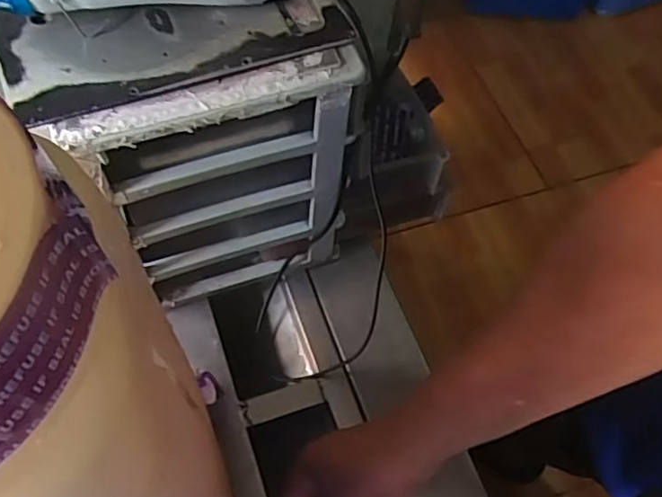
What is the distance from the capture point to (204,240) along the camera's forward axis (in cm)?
54.5

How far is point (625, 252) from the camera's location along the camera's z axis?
1.012ft

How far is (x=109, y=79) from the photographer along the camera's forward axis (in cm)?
40.5

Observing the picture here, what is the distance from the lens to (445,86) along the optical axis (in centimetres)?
167.7

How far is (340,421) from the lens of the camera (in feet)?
1.852

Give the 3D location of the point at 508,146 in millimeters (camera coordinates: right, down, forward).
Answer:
(437, -250, 1520)

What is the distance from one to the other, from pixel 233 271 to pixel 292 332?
0.289 feet

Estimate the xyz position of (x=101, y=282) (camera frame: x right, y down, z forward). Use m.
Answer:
(-0.068, 0.010, 0.178)

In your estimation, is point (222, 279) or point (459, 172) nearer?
point (222, 279)

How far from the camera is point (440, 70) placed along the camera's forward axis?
1707 millimetres

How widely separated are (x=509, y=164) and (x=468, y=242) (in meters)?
0.228

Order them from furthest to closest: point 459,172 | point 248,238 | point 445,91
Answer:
point 445,91 > point 459,172 > point 248,238

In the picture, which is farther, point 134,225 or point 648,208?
point 134,225

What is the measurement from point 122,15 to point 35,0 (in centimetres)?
5.7

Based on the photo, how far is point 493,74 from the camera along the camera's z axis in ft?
5.672

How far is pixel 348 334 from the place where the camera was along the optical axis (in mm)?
616

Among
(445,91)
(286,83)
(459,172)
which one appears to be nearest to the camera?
(286,83)

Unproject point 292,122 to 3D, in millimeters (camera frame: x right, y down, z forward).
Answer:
(-29, -94, 457)

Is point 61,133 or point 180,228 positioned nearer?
point 61,133

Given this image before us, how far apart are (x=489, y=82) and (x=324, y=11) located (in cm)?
137.7

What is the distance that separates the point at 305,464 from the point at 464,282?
1.022m

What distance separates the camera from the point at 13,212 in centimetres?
14.7

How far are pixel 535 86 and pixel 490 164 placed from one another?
414 millimetres
